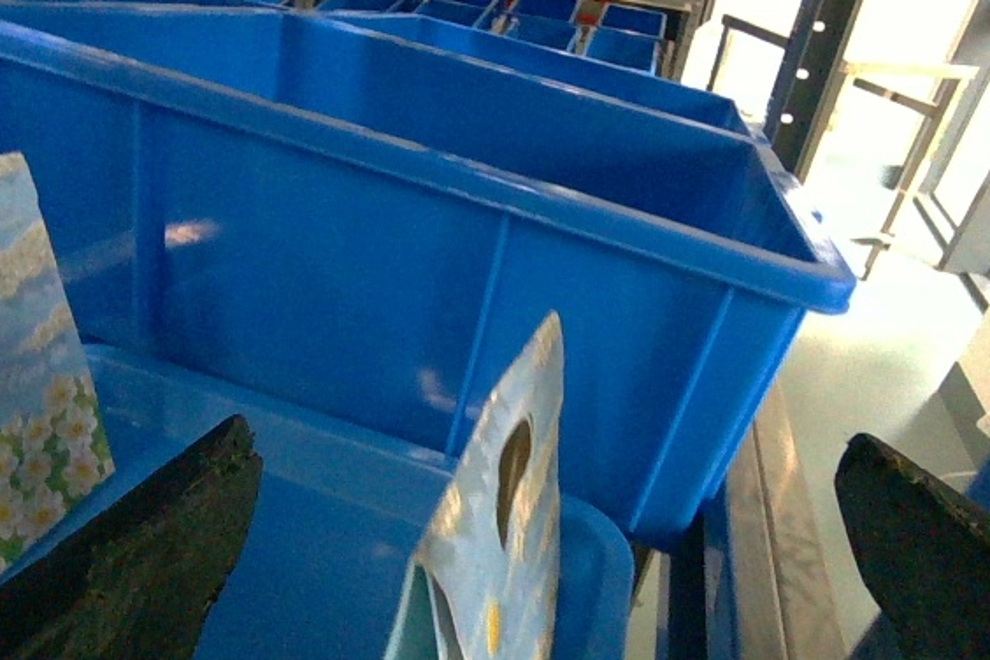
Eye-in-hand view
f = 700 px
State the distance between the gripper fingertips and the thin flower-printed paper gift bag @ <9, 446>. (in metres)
0.267
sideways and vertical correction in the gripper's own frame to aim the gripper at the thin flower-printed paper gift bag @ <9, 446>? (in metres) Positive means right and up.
(-0.200, -0.125)
